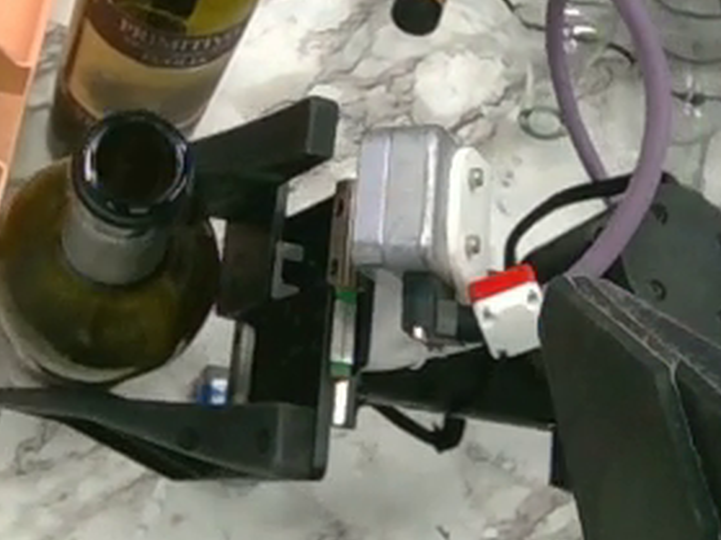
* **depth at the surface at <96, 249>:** 303 millimetres.
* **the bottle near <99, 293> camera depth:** 324 millimetres.
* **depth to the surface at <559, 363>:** 151 millimetres.
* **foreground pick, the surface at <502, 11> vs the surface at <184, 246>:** The surface at <184, 246>.
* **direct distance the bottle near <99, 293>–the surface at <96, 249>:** 25 millimetres.
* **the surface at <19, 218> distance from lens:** 334 millimetres.
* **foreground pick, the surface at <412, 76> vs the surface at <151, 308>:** The surface at <151, 308>.
